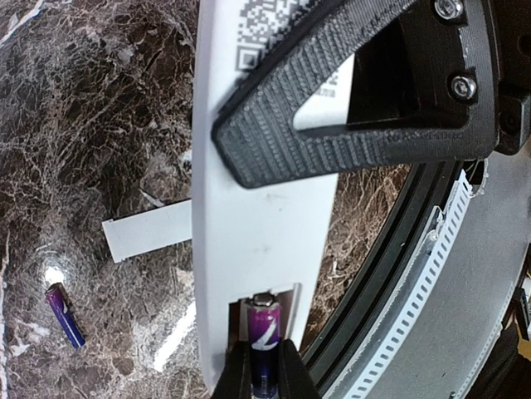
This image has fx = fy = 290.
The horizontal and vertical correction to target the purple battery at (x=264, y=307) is 0.1 cm left and 2.8 cm up.
